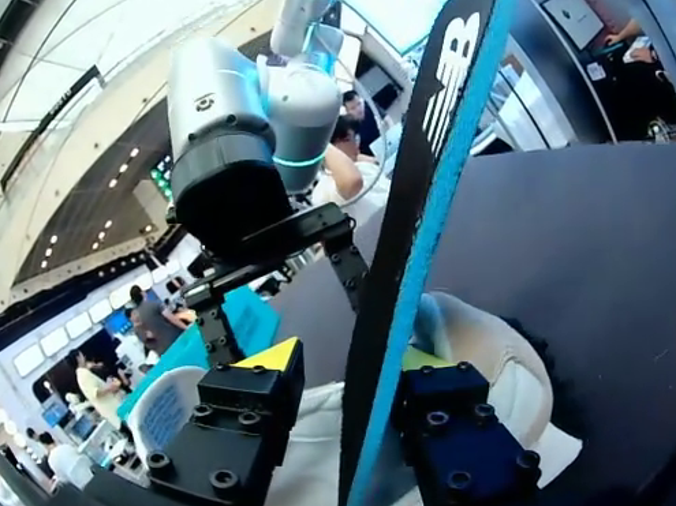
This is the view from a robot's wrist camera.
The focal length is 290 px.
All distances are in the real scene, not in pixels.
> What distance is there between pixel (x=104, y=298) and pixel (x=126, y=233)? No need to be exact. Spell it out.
six feet
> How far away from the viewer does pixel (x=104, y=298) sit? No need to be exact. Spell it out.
seventeen feet
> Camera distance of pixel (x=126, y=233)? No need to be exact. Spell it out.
nineteen feet
